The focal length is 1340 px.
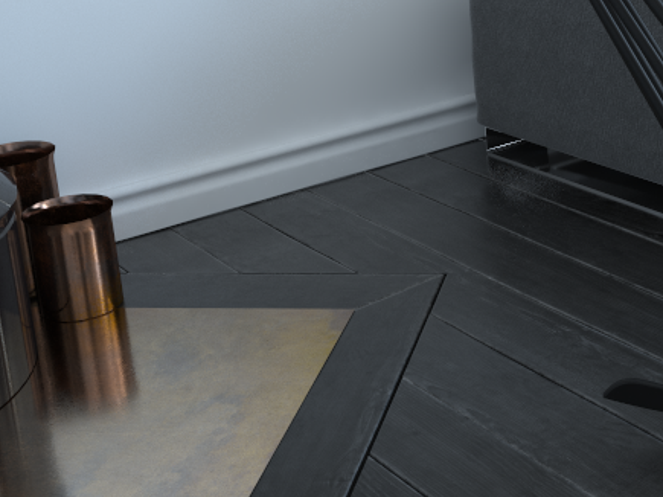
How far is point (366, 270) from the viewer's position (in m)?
2.70

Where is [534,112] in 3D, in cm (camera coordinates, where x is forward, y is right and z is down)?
(305, 46, -31)

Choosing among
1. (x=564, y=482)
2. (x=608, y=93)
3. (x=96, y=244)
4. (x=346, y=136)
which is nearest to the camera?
(x=564, y=482)

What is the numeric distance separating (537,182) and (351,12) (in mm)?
596

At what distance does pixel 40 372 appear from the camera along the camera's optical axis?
7.94 feet

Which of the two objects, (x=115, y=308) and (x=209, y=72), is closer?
(x=115, y=308)

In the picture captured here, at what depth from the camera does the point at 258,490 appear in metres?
1.99

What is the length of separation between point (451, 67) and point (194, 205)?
0.76m

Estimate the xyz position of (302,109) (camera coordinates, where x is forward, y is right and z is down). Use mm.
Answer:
(3164, -68, -329)

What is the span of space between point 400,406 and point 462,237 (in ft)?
2.34

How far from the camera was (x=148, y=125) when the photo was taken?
9.77ft

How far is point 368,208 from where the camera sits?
304 cm

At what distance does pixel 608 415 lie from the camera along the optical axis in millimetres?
2063

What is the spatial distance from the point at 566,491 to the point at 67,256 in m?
1.10

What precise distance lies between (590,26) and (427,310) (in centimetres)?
75

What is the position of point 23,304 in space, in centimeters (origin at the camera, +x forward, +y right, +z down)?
(240, -53, 9)

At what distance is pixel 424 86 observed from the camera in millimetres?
3322

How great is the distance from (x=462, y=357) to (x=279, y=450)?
386 millimetres

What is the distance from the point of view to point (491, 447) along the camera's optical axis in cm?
202

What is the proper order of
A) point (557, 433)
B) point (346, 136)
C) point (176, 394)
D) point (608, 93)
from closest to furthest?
point (557, 433) < point (176, 394) < point (608, 93) < point (346, 136)

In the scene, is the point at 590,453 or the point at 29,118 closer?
the point at 590,453

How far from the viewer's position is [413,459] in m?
2.01

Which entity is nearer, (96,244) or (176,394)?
(176,394)
